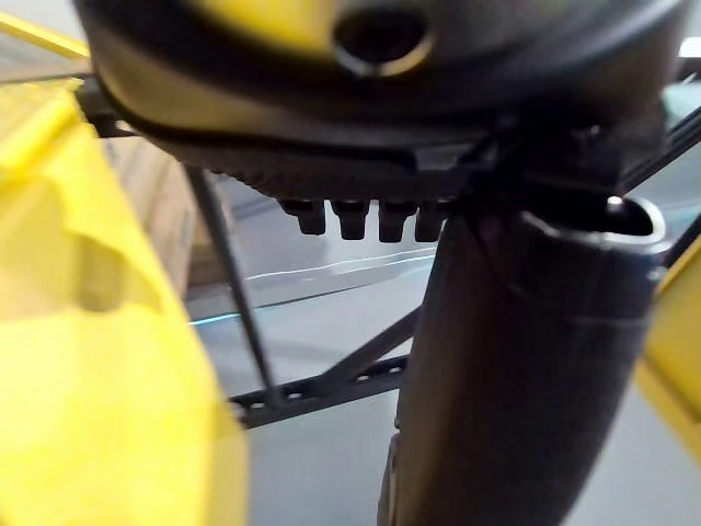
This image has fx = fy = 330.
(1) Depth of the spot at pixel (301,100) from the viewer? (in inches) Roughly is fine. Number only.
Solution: 2
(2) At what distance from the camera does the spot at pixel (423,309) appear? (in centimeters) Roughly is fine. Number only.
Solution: 7
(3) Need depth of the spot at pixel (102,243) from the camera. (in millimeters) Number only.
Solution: 186
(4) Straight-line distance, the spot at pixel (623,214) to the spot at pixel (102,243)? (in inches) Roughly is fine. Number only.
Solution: 9
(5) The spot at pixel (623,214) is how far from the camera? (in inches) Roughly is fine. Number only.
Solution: 2
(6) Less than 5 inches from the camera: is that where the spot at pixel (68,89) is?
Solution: no
